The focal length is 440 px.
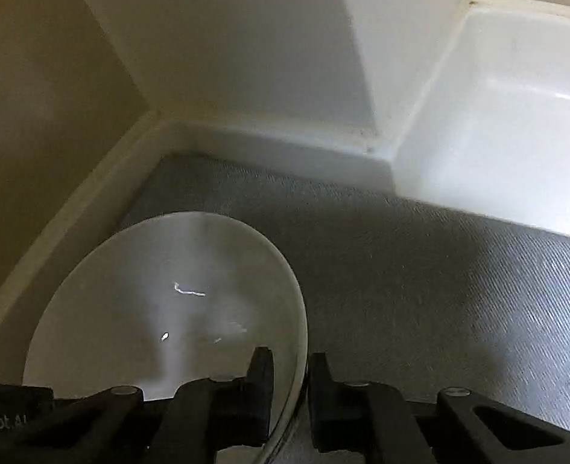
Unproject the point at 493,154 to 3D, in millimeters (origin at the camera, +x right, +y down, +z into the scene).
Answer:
(117, -44, 236)

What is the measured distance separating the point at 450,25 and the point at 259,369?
0.233m

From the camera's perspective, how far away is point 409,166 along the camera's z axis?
21.8cm

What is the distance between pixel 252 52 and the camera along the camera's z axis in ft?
0.652

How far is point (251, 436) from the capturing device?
0.301 feet

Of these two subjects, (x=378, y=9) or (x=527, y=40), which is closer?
(x=378, y=9)

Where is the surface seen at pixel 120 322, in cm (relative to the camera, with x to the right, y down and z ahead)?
(-6.5, 3.5, 17.0)

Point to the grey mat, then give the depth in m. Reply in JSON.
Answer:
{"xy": [537, 321], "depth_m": 0.167}

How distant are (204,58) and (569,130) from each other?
0.212 meters

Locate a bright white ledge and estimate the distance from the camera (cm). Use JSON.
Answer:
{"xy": [567, 139], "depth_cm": 22.8}

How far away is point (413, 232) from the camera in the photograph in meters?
0.207

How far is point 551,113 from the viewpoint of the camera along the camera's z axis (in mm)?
243

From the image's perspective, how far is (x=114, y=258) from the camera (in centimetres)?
16.8

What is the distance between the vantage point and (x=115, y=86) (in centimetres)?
23.8

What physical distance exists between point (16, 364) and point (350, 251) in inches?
7.08

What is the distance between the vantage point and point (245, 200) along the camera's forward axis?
23.4 centimetres

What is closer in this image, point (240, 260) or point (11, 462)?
point (11, 462)

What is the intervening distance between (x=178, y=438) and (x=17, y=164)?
0.186m

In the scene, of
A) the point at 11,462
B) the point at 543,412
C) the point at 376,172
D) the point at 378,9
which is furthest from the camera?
the point at 376,172
